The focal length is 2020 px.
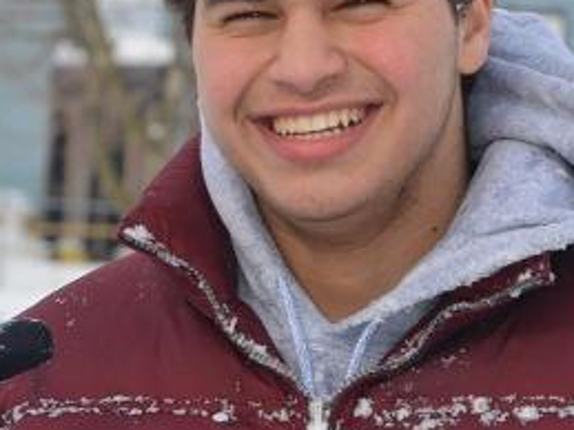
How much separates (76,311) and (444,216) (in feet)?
1.52

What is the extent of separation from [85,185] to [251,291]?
27.9 m

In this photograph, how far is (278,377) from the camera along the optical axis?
232 cm

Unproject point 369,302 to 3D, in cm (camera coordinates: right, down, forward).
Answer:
(10, 11, 246)

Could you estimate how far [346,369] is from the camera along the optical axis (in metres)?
2.38

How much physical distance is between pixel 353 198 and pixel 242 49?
22 cm

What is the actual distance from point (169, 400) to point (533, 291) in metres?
0.44

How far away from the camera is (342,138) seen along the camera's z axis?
2350 mm

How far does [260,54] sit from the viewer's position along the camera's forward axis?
236cm

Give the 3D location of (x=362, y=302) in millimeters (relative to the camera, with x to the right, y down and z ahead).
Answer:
(92, 106, 2461)

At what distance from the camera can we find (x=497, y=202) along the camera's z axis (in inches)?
93.2

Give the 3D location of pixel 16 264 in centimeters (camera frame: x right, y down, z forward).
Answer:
(-328, 60, 2480)

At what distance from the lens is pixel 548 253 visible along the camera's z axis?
2.32 metres

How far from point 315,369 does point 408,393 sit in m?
0.15

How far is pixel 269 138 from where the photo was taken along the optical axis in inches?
93.8

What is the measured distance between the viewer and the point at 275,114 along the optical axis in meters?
2.37

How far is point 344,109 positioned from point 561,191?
0.29 m

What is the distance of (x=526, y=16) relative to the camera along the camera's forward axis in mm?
2689
